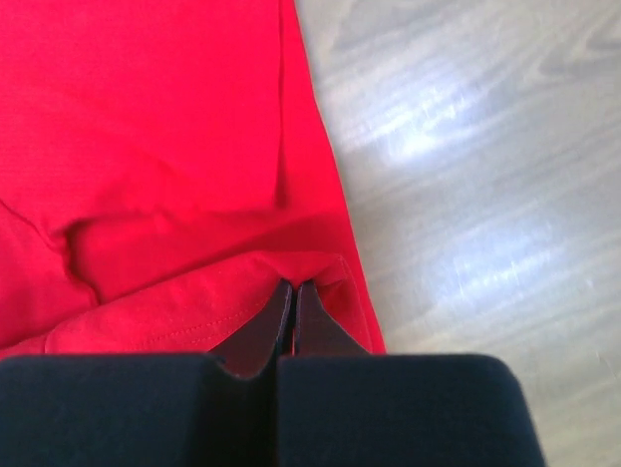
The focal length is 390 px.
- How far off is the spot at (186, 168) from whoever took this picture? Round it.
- The depth is 19 cm.
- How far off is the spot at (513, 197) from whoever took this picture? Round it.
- The depth is 19 cm.
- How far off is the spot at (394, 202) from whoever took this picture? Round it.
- The depth is 20 cm.
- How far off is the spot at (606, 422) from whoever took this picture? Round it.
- The depth is 21 cm.
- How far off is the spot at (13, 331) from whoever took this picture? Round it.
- The depth is 23 cm.
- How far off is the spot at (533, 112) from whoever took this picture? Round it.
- The depth is 19 cm.
